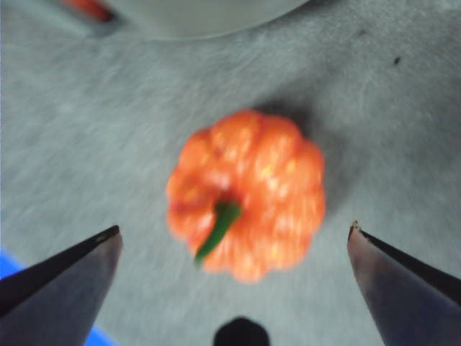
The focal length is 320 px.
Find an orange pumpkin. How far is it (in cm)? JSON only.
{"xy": [245, 194], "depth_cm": 15.1}
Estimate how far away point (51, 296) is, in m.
0.087
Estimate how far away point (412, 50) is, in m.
0.179
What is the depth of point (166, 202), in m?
0.211
